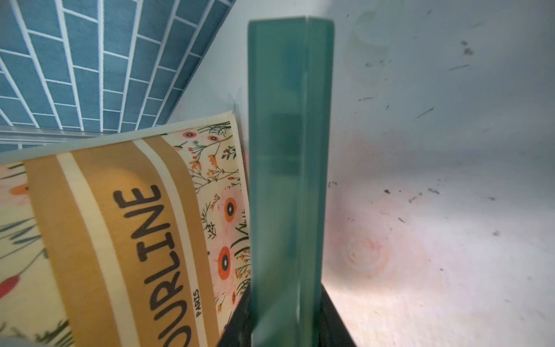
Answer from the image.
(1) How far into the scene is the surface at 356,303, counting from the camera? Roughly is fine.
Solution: 16 cm.
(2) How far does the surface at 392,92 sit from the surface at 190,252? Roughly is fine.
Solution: 20 cm.
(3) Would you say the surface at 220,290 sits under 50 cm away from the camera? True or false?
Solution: True.
